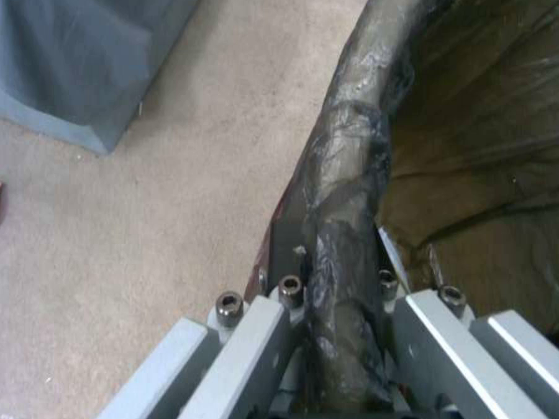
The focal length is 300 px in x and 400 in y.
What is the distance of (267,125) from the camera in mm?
598

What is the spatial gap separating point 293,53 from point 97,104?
0.395m

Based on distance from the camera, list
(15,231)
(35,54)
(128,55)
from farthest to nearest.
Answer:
(15,231) → (128,55) → (35,54)

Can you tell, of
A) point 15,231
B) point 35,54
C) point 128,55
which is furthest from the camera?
point 15,231

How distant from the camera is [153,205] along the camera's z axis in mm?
539

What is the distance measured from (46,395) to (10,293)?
154 mm

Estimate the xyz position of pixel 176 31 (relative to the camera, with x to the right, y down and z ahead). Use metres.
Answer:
(-0.226, -0.291, 0.668)

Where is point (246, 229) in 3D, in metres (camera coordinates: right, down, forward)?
(-0.056, 0.026, 0.516)

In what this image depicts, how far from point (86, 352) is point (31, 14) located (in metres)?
0.343

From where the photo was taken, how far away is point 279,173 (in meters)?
0.556

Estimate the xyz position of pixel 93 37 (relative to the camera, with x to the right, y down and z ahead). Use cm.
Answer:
(-24.7, -17.2, 40.4)

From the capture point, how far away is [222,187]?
1.804ft

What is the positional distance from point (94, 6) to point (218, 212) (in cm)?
27.8

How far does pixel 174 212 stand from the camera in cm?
53.3

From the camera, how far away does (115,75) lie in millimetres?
447

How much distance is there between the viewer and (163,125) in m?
0.605

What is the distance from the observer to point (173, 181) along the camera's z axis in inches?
21.94

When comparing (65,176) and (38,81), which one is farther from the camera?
(65,176)

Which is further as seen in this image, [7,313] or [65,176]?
[65,176]

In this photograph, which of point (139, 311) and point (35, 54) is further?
point (139, 311)

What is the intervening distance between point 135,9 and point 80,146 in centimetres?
24.8

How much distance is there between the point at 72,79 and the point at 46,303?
0.268 metres

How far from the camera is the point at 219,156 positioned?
1.886 ft
